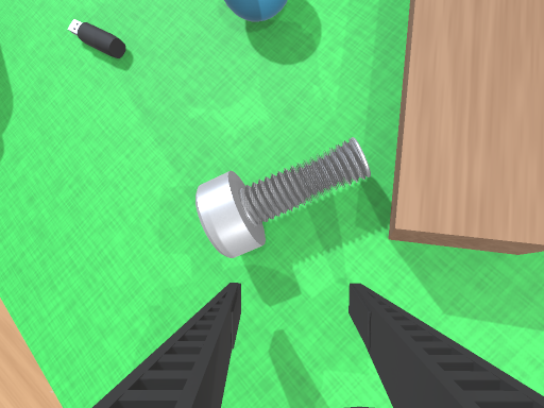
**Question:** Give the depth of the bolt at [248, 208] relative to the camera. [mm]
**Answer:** 154 millimeters.

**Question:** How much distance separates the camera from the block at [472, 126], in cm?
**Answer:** 12.6 centimeters.

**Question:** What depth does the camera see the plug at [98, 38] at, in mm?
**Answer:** 217 millimeters.

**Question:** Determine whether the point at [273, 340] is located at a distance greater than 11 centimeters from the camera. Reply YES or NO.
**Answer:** YES.

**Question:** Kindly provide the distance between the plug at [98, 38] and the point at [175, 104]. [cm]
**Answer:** 6.8 centimeters.

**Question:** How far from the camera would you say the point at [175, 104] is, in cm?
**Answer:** 20.8 centimeters.

